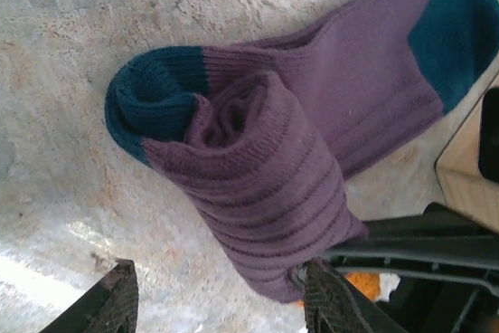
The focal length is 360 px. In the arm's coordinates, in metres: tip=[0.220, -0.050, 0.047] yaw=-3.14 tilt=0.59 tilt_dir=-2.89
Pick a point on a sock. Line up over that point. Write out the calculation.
Sock: pixel (257, 125)
Where the gripper would land: (158, 215)
Error right in the image ≈ 0.016 m
Error up in the image ≈ 0.038 m
Image right, in the arm's axes = (cos(yaw), sin(yaw)) = (cos(-3.14), sin(-3.14)) = (-1.000, -0.002)
Image up, in the arm's axes = (-sin(yaw), cos(yaw)) = (0.002, -1.000)
Move = error right × image right + error up × image up = 0.016 × (-1.000, -0.002) + 0.038 × (0.002, -1.000) = (-0.016, -0.038) m
Goal = tip + move = (0.220, -0.050) + (-0.016, -0.038) = (0.204, -0.088) m
Distance to move = √((-0.016)² + (-0.038)²) = 0.041 m
Lined up before moving (within 0.02 m)? 0.041 ≥ 0.02, so no
